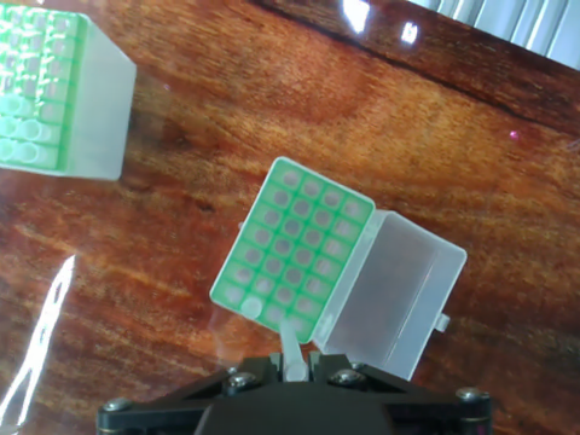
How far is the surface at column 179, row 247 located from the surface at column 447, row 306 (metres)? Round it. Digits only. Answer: 0.28
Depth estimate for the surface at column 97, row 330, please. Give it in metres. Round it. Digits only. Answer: 0.56
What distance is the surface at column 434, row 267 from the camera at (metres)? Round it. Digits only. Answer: 0.53
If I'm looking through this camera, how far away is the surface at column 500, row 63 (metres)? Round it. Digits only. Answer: 0.55
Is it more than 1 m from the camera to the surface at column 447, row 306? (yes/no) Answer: No
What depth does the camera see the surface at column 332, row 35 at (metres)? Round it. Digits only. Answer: 0.55
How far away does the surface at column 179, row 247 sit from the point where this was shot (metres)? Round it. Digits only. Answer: 0.56
